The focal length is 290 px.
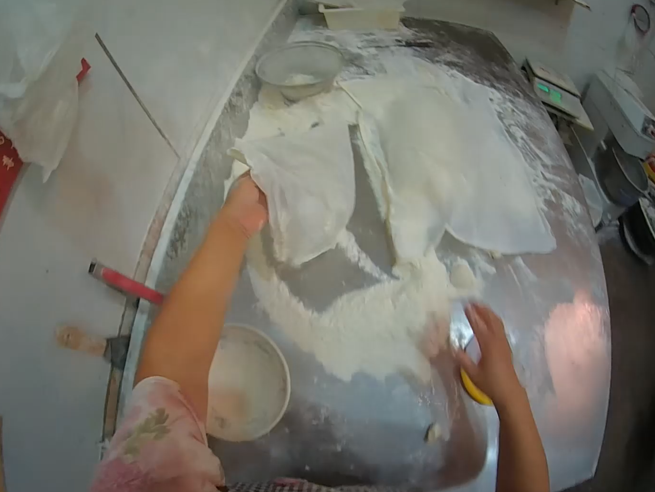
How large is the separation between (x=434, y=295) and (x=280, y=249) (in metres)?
0.290

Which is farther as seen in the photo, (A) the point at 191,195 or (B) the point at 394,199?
(B) the point at 394,199

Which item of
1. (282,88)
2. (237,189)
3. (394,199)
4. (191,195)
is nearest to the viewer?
(237,189)

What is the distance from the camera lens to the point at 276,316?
53.6cm

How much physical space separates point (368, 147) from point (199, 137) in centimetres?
38.9

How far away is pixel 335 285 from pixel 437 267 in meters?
0.200

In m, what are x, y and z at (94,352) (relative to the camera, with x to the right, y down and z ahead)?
(-0.330, 0.155, 0.302)

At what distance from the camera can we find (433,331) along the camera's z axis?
48.4 centimetres

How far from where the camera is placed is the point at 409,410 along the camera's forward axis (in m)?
0.433

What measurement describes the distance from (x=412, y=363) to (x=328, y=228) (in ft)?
0.901

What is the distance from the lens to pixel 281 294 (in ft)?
1.809

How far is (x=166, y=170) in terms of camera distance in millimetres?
465

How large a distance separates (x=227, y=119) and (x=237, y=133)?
0.070 metres

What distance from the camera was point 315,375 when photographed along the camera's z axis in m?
0.484

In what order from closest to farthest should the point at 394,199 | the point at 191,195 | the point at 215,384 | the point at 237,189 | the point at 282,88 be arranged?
the point at 237,189
the point at 215,384
the point at 191,195
the point at 394,199
the point at 282,88

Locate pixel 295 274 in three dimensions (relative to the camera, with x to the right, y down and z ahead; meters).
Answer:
(-0.062, 0.055, 0.561)

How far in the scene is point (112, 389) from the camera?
323 millimetres

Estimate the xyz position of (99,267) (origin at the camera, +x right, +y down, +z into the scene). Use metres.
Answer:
(-0.266, 0.025, 0.267)

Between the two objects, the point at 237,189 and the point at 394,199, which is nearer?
the point at 237,189

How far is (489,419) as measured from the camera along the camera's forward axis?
405 mm

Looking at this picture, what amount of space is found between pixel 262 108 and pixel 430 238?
571 mm

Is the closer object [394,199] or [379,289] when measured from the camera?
[379,289]

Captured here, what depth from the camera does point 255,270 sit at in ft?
1.893
